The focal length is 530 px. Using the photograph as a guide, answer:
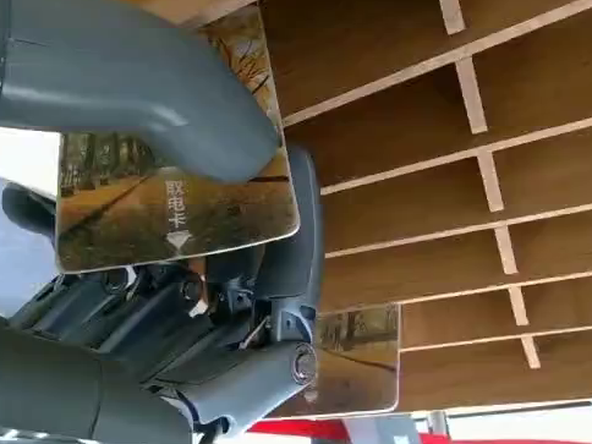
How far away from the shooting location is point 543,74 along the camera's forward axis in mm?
137

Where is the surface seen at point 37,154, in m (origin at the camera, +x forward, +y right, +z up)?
(0.278, -0.139, 0.036)

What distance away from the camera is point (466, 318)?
20.1 centimetres

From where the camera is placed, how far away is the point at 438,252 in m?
0.183

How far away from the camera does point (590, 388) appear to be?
0.640ft

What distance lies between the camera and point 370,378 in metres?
0.187

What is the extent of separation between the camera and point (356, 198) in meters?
0.173

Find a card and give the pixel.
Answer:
(170, 199)

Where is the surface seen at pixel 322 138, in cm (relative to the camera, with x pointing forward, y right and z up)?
(15.7, 0.7, 2.4)

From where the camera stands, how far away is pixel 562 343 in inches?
8.14

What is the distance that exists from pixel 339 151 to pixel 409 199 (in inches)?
1.10

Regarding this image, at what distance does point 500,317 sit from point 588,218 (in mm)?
48

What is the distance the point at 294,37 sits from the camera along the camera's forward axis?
0.451ft
